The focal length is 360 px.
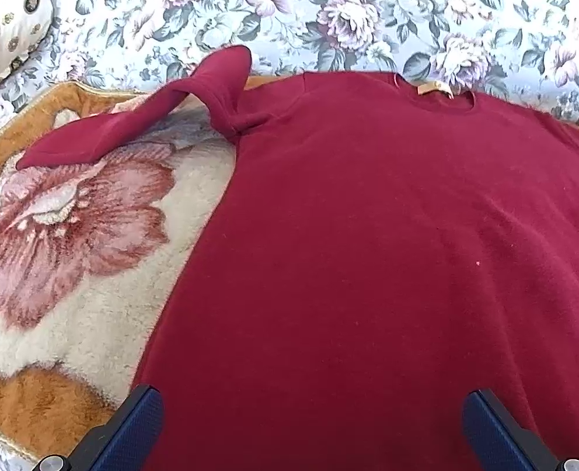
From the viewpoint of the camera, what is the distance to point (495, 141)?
0.953 feet

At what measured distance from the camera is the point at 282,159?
265 millimetres

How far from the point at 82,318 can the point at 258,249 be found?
0.113m

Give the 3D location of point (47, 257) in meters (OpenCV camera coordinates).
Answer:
(-0.178, 0.008, 0.222)

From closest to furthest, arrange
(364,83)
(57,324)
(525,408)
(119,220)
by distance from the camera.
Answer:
(525,408), (57,324), (119,220), (364,83)

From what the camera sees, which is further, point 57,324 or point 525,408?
point 57,324

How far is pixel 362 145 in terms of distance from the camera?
0.902ft

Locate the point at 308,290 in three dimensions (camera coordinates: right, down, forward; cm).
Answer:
(0.9, 2.7, 17.5)

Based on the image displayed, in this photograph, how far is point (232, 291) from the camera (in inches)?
7.00

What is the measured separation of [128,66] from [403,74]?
1.316ft

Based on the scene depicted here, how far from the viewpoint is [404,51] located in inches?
16.16

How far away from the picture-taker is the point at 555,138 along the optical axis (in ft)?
1.010

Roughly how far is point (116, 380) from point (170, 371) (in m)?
0.040

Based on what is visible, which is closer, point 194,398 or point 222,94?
point 194,398

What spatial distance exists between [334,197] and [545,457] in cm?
18.7

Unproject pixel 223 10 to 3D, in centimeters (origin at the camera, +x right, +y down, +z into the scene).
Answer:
(-9.4, -31.8, 42.8)

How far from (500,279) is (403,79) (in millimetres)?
339

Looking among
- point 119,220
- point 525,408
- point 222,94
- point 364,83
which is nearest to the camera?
point 525,408

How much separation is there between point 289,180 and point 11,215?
27.1 cm

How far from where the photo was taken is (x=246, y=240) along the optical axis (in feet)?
0.666

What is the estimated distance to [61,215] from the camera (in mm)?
254

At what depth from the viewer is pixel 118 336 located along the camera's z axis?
17.5cm

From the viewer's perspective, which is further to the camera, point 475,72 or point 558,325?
point 475,72
